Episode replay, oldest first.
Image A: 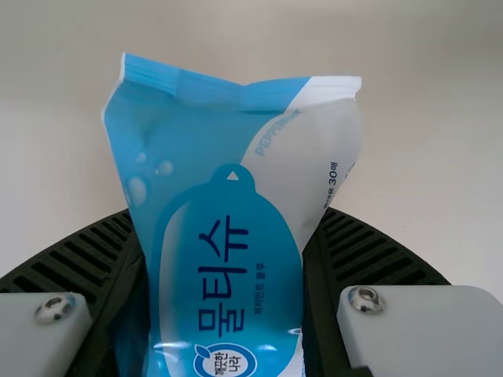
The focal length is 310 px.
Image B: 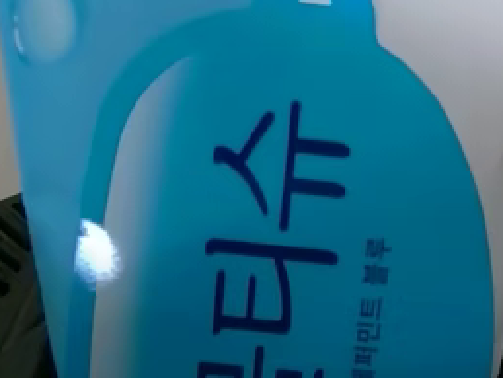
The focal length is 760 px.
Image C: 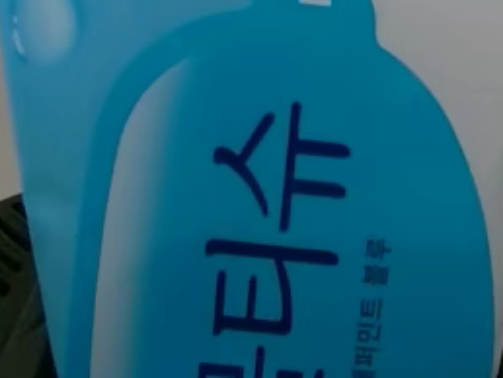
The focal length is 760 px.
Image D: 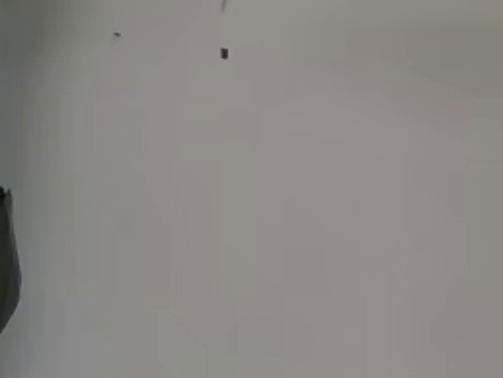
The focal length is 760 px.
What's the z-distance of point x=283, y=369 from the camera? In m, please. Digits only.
0.382
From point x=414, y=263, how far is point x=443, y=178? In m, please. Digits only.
0.051
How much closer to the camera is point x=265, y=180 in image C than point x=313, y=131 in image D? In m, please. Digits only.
0.332
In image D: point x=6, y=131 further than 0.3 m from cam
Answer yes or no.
Yes
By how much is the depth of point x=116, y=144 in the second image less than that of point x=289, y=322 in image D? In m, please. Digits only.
0.307
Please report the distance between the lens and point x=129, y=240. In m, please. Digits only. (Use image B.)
0.082
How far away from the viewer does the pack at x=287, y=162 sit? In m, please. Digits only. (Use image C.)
0.079
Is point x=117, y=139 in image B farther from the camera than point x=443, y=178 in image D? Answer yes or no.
No
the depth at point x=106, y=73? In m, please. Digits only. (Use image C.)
0.079
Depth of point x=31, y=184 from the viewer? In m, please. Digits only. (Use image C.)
0.084
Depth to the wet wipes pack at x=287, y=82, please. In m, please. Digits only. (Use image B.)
0.078
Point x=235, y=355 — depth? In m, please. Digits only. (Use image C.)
0.084
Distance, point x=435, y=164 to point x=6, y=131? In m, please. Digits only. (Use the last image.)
0.225
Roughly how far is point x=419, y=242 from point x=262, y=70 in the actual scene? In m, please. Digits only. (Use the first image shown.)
0.193
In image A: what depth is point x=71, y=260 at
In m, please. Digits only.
0.084
